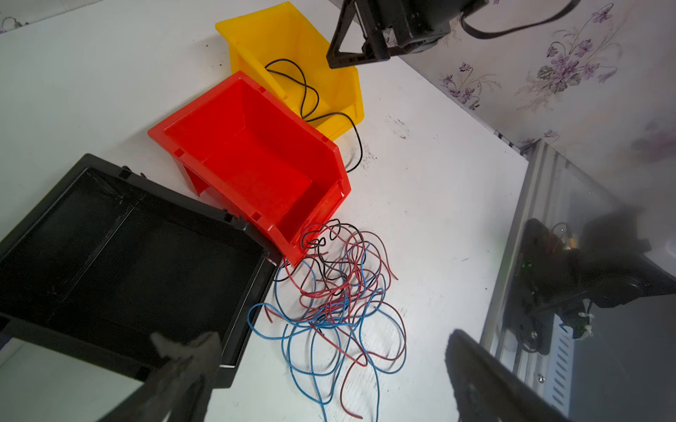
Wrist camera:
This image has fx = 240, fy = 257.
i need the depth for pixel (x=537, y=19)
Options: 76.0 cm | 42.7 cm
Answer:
42.7 cm
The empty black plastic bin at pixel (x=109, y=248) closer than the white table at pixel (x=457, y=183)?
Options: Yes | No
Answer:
Yes
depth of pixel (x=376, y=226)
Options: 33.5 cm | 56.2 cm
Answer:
33.5 cm
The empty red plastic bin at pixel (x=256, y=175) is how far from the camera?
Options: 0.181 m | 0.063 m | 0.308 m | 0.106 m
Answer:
0.308 m
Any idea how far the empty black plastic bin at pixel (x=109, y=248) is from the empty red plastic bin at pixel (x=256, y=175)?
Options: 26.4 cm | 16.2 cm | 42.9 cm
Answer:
16.2 cm
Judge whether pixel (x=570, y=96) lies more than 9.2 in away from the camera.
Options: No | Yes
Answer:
Yes
